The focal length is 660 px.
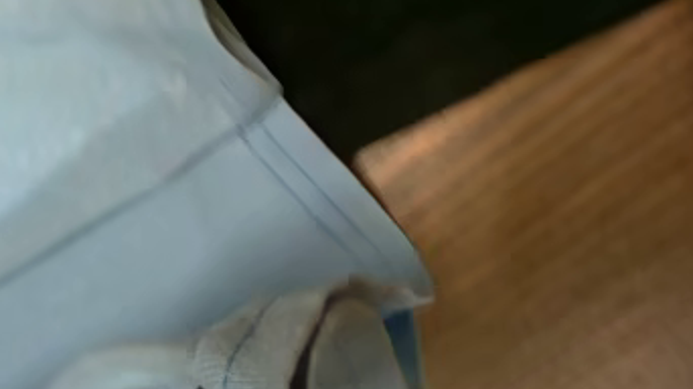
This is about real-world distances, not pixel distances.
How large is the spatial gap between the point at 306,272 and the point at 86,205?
2.88 inches

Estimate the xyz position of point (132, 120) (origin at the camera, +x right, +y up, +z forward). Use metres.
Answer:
(-0.066, 0.023, 0.195)

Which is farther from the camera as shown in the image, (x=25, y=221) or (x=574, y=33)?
(x=25, y=221)

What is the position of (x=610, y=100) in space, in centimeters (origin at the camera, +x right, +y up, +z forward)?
(6.6, 2.4, 17.8)

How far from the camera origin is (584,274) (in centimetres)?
18.3

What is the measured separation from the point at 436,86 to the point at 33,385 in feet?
0.524

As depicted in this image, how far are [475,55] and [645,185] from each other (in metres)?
0.054

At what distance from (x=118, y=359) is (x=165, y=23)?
0.106 meters

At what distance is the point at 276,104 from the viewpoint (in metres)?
0.188

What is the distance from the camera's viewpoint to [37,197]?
0.201 m

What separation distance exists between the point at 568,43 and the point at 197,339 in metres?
0.133

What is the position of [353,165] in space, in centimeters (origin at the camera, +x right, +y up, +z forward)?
(0.1, 0.8, 18.8)

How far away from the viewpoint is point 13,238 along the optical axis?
0.203 meters

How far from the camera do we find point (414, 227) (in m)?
0.188

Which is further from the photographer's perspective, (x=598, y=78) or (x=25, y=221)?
(x=25, y=221)

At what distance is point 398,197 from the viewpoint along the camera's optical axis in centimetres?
18.7

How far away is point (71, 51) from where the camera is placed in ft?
0.639

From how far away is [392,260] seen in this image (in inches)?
7.44

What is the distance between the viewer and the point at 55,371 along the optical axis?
0.206 m

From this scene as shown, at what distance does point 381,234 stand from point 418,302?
21mm
